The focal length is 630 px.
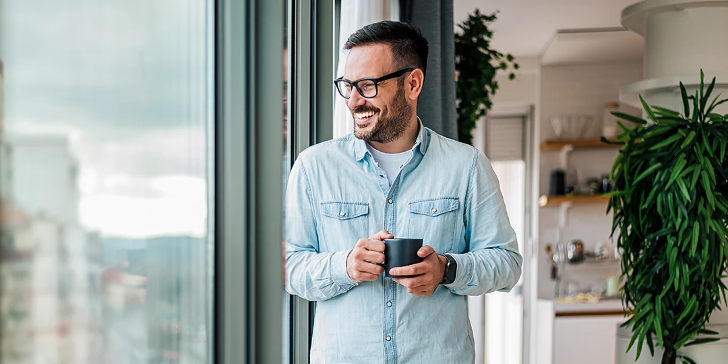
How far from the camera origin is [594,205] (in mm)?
5543

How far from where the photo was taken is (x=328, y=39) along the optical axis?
6.38 ft

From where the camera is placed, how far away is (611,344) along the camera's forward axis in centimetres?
484

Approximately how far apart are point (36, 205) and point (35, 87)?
0.35ft

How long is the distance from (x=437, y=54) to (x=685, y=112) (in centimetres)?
108

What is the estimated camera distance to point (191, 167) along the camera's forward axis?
891 mm

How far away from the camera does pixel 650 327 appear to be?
2.79m

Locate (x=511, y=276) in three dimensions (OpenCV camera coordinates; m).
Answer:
(0.32, 0.20, 1.37)

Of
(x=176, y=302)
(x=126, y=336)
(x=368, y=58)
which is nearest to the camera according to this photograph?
(x=126, y=336)

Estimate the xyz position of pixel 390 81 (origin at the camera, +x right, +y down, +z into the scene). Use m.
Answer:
(0.06, -0.22, 1.37)

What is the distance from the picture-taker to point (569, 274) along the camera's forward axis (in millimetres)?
5449

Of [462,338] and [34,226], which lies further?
[462,338]

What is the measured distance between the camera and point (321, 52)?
1.94m

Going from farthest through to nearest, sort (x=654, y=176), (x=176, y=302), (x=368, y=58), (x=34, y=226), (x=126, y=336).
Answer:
(x=654, y=176), (x=368, y=58), (x=176, y=302), (x=126, y=336), (x=34, y=226)

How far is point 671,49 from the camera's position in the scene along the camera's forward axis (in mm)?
3016

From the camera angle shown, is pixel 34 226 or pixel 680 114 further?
pixel 680 114

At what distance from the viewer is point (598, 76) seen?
18.3 feet

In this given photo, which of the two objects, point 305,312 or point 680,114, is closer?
point 305,312

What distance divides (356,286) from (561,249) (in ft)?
14.8

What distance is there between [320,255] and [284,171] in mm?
548

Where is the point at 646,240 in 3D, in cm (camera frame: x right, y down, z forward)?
(122, 25, 273)

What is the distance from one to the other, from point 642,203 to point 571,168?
296 centimetres

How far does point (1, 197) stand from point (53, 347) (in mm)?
153
